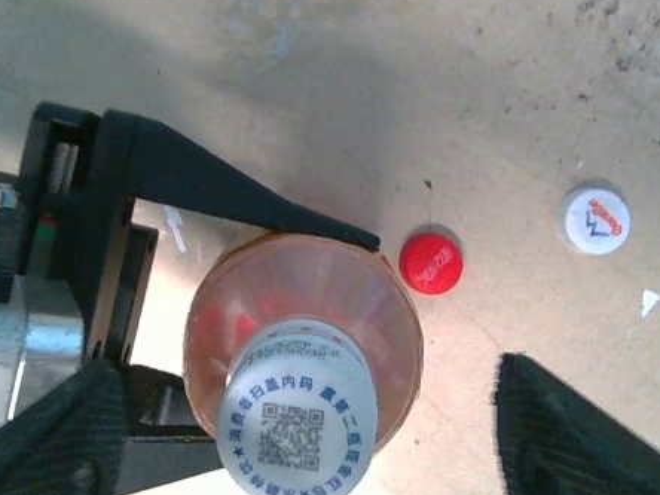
Q: distance between the pale bluish-white cap at (298, 439) and the red cap at (431, 262)? Reply in plain English.
A: The estimated distance from the red cap at (431, 262) to the pale bluish-white cap at (298, 439) is 18.8 cm.
Q: Can I get the width of the red cap at (431, 262)? Reply in plain English.
A: A gripper closing on the red cap at (431, 262) needs an opening of about 2.9 cm.
Q: The white cap at (595, 219) — how wide is it in reality? Reply in plain English.
A: In reality, the white cap at (595, 219) is 3.3 cm wide.
Q: Estimate depth: the white cap at (595, 219). Reply in plain English.
A: The camera depth at the white cap at (595, 219) is 27.9 cm.
